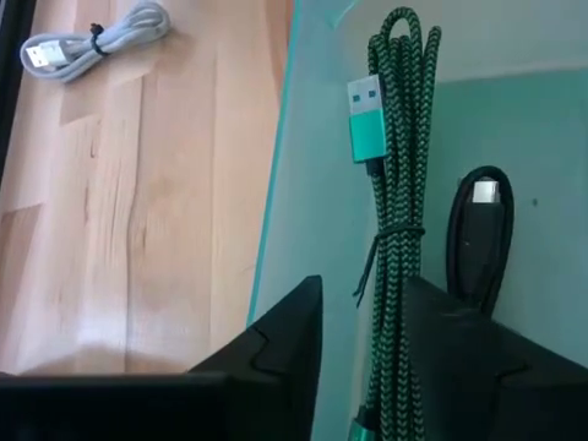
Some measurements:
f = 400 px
Which is the far one, the surface at (x=363, y=56) or the surface at (x=380, y=272)?
surface at (x=363, y=56)
Is the surface at (x=188, y=387) less than 0.6 inches out from the lens? (yes/no)
no
how far away is the surface at (x=419, y=168) from the camera in this shot
Give it in inches. A rough figure will do. Just the number.
5
How far is the surface at (x=61, y=140) from me, looking through this camera? Give it in inches. A rough figure will do. Just the number.
11
Which of these two is further from the camera: the surface at (x=393, y=385), the surface at (x=179, y=131)?
surface at (x=179, y=131)
Kindly provide the distance between the surface at (x=179, y=131) and the surface at (x=419, y=168). Give it in inches. A rough figure will do. Just the number.
6
